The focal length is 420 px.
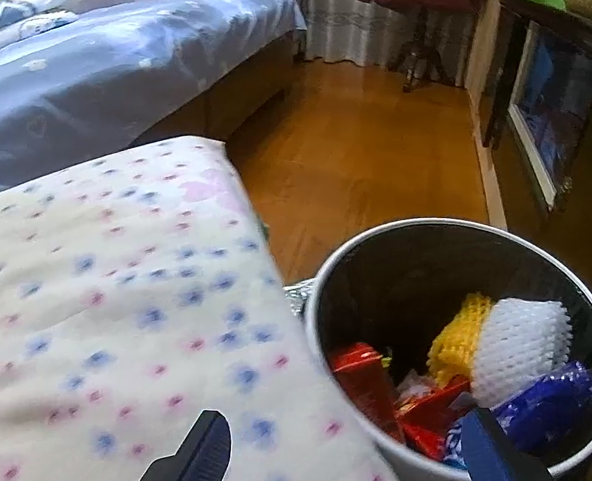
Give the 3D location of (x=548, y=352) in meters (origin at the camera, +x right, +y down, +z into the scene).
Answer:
(0.157, 0.066, 0.219)

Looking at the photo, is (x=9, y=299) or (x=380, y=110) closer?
(x=9, y=299)

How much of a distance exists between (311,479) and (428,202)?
1.130 meters

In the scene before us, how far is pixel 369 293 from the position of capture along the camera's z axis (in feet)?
0.958

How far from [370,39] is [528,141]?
1.724 m

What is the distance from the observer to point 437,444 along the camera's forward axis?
23.6 centimetres

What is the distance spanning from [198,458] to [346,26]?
2565 mm

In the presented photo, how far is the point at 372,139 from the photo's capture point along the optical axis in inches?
59.03

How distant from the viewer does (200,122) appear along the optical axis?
3.717ft

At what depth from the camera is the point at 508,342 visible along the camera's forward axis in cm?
23.9

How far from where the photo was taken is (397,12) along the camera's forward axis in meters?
1.986

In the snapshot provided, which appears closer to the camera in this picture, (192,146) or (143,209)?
(143,209)

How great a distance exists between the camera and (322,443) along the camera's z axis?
14.9 cm

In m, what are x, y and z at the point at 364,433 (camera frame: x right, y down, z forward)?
(0.028, 0.079, 0.159)

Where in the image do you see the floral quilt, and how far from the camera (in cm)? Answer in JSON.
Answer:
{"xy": [33, 359], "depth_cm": 17.9}

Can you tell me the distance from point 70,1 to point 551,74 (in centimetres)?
229.0

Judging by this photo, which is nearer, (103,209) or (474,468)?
(474,468)

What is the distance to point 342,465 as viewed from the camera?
142 millimetres
